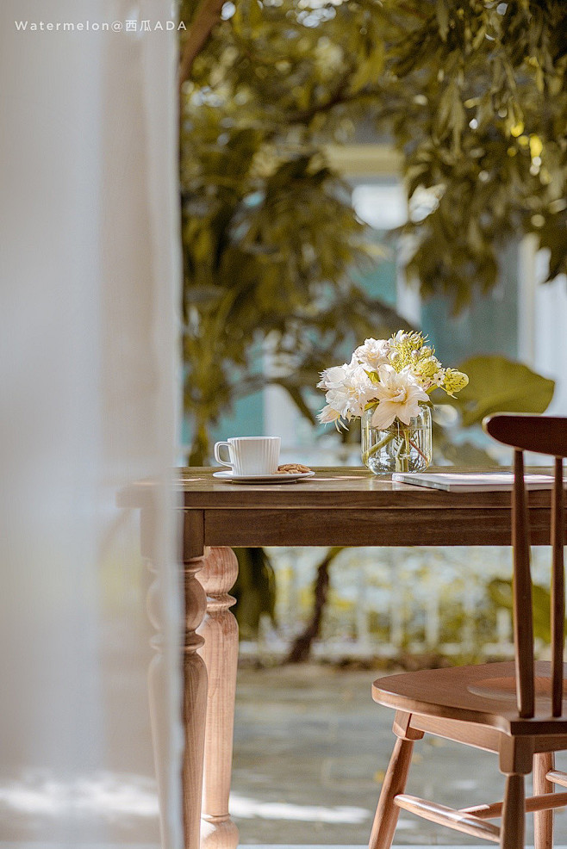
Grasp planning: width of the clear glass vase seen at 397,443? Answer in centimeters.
11.6
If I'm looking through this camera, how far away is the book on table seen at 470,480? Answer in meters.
2.129
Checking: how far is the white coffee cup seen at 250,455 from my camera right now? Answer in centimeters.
226.4
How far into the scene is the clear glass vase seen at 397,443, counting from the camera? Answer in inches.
93.3
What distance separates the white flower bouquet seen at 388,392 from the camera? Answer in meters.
2.308
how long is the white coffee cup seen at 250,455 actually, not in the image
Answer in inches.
3.9
